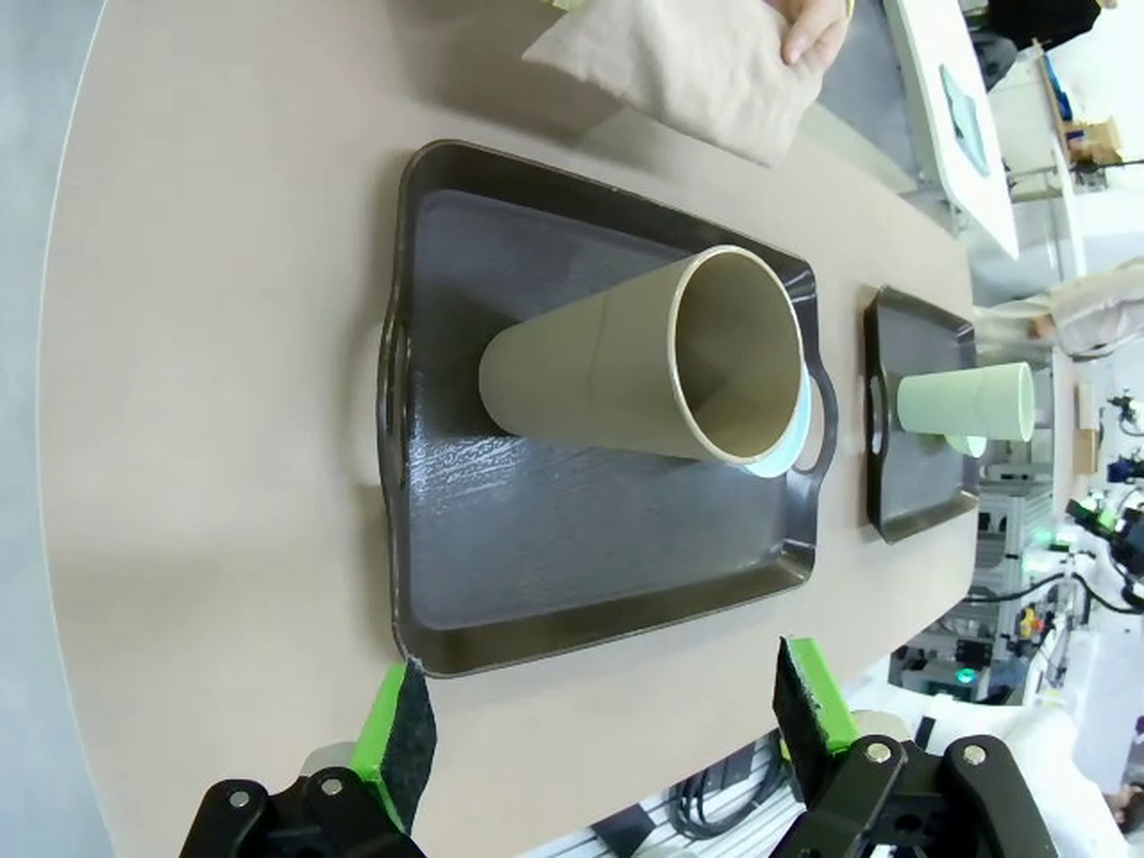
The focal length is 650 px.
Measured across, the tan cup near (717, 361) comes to 7.3 centimetres.
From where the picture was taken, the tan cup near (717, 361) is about 30.5 centimetres away.
